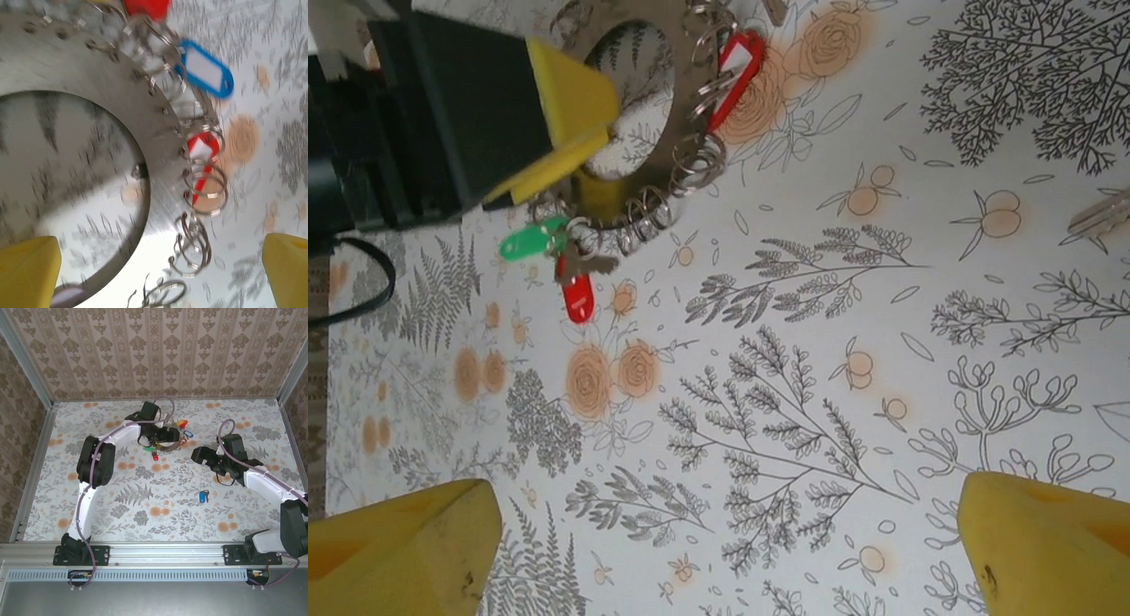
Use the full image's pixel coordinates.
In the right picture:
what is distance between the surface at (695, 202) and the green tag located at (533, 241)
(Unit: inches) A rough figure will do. Approx. 5 in.
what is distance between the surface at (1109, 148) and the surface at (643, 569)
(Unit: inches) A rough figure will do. Approx. 10 in.
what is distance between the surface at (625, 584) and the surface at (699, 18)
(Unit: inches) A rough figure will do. Approx. 11 in.
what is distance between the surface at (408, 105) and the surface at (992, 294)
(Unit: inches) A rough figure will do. Approx. 8 in.
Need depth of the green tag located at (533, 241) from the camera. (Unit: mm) Approx. 303 mm.
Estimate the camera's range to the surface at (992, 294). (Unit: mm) Approx. 158 mm.
